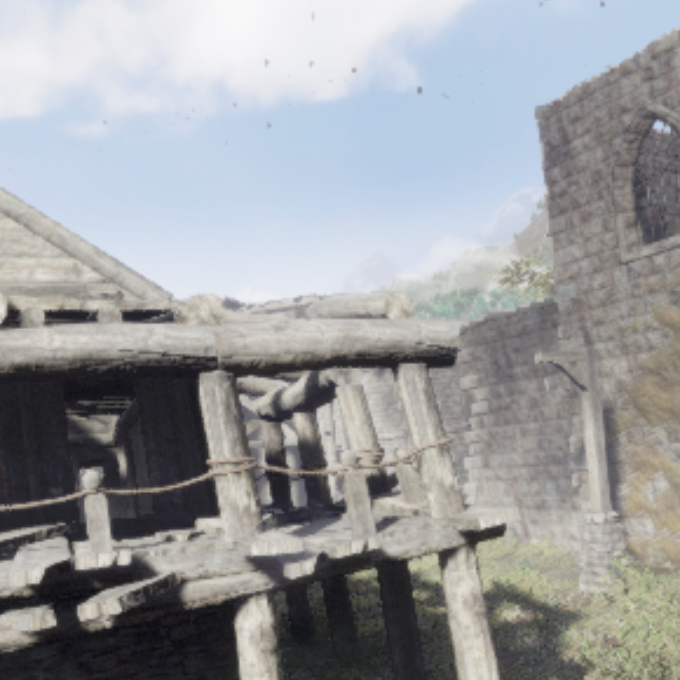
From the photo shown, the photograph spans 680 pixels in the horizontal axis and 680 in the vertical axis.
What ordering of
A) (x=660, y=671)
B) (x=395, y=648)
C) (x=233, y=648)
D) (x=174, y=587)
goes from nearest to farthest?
(x=174, y=587) < (x=233, y=648) < (x=395, y=648) < (x=660, y=671)

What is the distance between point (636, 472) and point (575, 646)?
6.10m

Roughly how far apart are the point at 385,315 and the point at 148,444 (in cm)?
349

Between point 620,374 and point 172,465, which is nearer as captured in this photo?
point 172,465

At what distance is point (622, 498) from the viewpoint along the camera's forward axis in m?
17.7

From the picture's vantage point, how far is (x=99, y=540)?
695cm

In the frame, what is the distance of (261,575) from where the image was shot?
7267 mm

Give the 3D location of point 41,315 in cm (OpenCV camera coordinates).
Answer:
(-305, -21, 749)

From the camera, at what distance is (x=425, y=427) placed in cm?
862

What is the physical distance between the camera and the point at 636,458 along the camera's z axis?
17392 millimetres

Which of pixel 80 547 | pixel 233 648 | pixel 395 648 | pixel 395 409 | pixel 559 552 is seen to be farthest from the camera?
pixel 395 409

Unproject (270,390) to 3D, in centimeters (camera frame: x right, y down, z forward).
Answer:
(-146, 112, 1530)

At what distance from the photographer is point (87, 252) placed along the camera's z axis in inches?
394

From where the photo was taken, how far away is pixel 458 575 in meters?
8.19

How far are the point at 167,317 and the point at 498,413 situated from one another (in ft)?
52.2

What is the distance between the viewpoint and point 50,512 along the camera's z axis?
8886mm

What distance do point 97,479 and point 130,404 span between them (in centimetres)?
1010

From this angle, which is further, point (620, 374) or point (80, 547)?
point (620, 374)

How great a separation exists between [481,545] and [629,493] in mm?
6210

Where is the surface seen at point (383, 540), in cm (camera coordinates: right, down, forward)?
(45, 218, 789)

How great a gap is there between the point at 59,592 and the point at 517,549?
57.7 feet

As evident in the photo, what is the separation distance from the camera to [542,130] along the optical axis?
20060 millimetres
